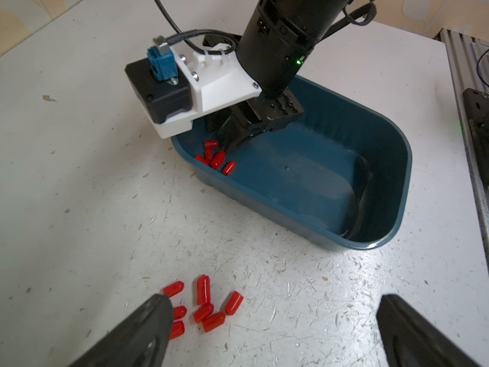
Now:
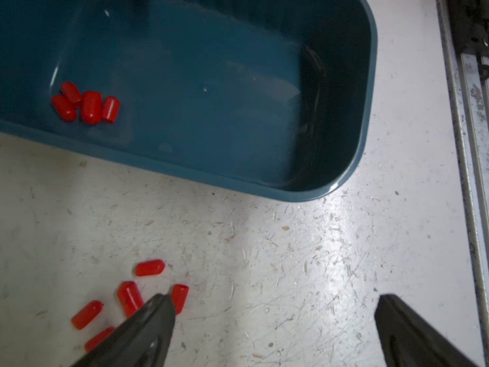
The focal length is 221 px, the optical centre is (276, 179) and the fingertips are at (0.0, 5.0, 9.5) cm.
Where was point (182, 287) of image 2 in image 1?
[239, 296]
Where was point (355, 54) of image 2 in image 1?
[394, 166]
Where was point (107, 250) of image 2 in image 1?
[198, 250]
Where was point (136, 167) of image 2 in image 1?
[233, 199]
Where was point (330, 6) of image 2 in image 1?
[380, 136]
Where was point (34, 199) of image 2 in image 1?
[170, 203]
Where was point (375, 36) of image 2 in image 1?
[408, 157]
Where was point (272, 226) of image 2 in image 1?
[314, 273]
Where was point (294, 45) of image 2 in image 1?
[351, 153]
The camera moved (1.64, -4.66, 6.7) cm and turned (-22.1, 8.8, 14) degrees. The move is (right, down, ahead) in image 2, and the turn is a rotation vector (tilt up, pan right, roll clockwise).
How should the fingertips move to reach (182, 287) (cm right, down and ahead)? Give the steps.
In image 1: (239, 296)
Lens distortion: small
Without the rotation = (239, 296) rotated by (22.1, -8.8, -14) degrees = (227, 212)
Disparity in y = 212 - 287 = -75 px
Pixels from centre = 212 - 179 = 33 px
Depth = (focal length * move down - pixels from centre * move ahead) / disparity = (221 * (-4.66) - 33 * 6.7) / (-75) = (-1029.86 - 221.1) / (-75) = -1250.96 / (-75) = 16.7 cm
Right of the camera: about -7.1 cm
Down from the camera: about 7.7 cm
Offset = (right, down, depth) - fingertips = (-7.1, 7.7, 16.7) - (0.0, 5.0, 9.5) = (-7.1, 2.7, 7.2) cm
Is that point where the fingertips would close? no
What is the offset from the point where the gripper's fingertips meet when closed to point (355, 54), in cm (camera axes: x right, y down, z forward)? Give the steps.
In image 1: (394, 166)
Lens distortion: small
Without the rotation = (394, 166) rotated by (22.1, -8.8, -14) degrees = (347, 51)
Disparity in x = 347 - 355 = -8 px, too small to triangulate
Depth: about 17.4 cm
Right of the camera: about 6.2 cm
Down from the camera: about -9.2 cm
Offset = (right, down, depth) - fingertips = (6.2, -9.2, 17.4) - (0.0, 5.0, 9.5) = (6.2, -14.2, 7.9) cm
Is that point where the fingertips would close? no
